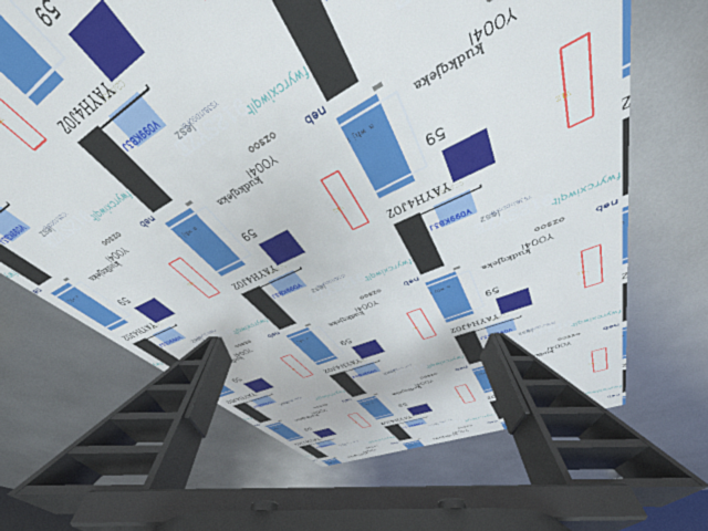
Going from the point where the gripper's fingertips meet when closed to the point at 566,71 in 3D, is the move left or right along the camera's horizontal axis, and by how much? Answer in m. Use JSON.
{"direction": "right", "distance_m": 0.052}

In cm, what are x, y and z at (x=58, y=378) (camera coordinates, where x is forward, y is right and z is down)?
(16.2, -15.9, 6.1)

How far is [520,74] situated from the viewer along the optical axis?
0.245ft

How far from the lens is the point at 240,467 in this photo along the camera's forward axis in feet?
0.792

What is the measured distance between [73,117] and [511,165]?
0.404ft

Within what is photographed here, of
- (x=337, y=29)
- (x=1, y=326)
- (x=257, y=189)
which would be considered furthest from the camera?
(x=1, y=326)

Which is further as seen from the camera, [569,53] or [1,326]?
[1,326]

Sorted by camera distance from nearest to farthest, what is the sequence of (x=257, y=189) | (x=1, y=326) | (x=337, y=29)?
(x=337, y=29) < (x=257, y=189) < (x=1, y=326)

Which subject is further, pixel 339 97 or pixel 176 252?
pixel 176 252

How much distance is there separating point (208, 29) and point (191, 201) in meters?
0.047

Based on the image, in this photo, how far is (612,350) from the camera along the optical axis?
144 millimetres

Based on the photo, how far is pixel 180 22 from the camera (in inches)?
2.71

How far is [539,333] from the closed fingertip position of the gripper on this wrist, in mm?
90

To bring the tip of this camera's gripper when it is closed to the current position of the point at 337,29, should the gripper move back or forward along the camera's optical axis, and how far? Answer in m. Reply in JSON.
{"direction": "back", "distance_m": 0.035}

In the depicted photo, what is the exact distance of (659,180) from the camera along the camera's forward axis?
3.62 inches

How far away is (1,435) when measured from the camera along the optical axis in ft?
0.676

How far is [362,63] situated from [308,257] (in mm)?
62

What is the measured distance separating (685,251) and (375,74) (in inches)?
4.96

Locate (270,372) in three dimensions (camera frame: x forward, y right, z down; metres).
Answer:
(0.157, -0.044, 0.056)

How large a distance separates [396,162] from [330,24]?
3.6 centimetres

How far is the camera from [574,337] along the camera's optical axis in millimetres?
138

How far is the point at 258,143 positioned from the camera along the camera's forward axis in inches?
3.35

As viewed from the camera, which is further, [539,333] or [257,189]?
[539,333]

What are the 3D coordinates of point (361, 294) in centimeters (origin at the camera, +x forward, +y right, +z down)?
(12.2, 0.3, 1.2)

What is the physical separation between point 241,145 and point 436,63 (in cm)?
5.6

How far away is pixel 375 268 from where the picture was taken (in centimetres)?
11.3

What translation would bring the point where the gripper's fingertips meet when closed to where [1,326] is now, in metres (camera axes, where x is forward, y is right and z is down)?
(0.031, -0.159, -0.001)
